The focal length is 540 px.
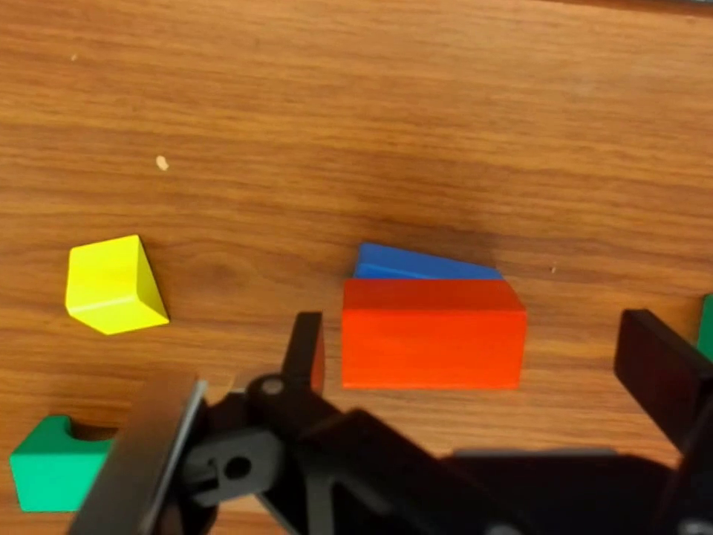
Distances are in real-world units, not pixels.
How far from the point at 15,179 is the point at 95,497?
7.41 inches

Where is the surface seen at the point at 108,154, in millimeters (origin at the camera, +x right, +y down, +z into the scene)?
(-100, -46, 225)

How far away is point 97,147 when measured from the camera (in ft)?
0.737

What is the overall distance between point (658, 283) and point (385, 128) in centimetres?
13.9

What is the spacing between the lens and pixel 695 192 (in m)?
0.223

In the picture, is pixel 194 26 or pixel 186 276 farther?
pixel 186 276

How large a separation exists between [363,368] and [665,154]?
152mm

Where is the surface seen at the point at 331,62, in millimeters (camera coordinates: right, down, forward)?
(-10, -80, 213)

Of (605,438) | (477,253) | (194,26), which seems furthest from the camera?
(605,438)

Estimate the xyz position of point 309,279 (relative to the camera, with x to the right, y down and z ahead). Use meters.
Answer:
(-0.020, 0.005, 0.238)

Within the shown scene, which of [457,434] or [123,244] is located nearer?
[123,244]

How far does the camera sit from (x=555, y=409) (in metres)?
0.258

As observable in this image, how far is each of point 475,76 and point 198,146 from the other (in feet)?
0.374

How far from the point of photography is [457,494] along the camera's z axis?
74 millimetres

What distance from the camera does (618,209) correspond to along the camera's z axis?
226 millimetres

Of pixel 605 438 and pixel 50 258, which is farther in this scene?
pixel 605 438

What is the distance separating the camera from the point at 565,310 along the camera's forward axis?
24.1 cm

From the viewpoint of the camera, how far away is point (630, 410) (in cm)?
25.6

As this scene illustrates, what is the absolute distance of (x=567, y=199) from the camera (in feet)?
0.740

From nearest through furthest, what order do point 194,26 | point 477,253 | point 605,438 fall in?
point 194,26, point 477,253, point 605,438

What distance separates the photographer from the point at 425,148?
22.1 cm

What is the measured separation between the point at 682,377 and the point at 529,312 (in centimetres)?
11.7

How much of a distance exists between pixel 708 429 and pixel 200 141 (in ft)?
0.647
